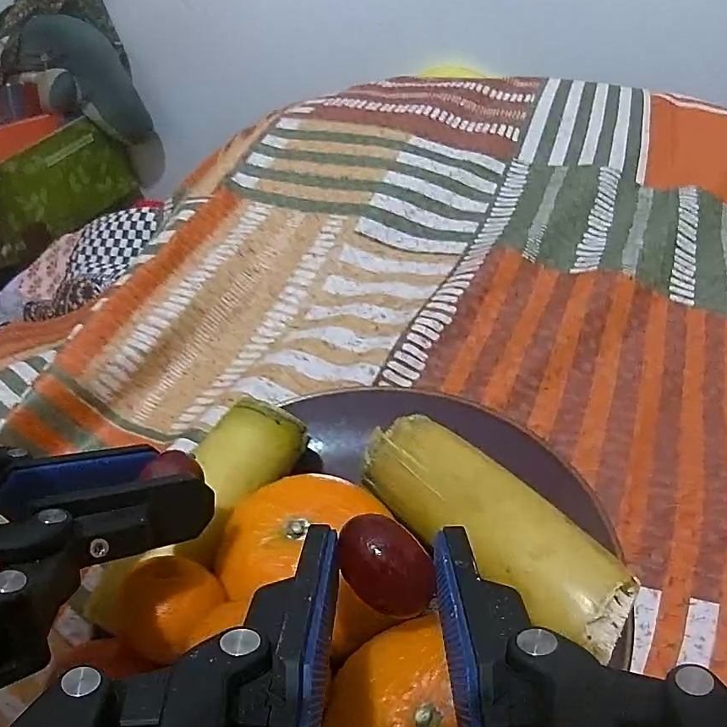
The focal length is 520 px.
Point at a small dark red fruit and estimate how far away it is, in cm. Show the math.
Location: (388, 568)
Endpoints: (344, 525), (425, 606)
Size in the image = √((425 − 344)² + (606 − 525)²) = 115 px
True size ≈ 2.7 cm
Depth = focal length × true size ÷ size in the image = 520 × 2.7 ÷ 115 = 12.2 cm
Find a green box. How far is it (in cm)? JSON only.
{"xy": [73, 175], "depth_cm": 114.1}
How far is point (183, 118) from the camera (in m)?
1.226
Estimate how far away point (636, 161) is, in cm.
33.5
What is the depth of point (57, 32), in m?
0.910
